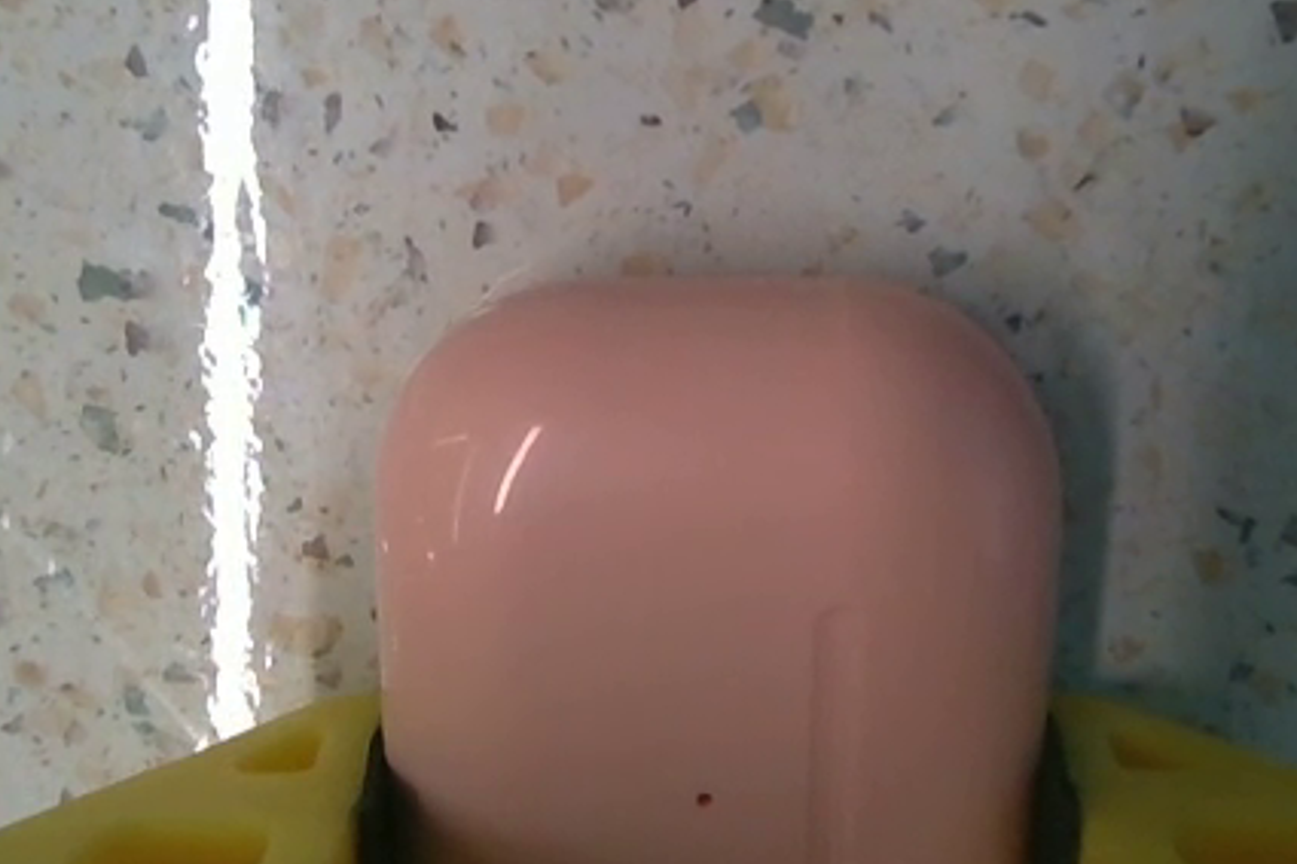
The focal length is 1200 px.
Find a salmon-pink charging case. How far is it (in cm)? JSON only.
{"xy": [724, 532], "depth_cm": 6.9}
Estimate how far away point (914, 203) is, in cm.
8.6
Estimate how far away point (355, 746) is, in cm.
8.1
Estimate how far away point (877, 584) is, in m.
0.07
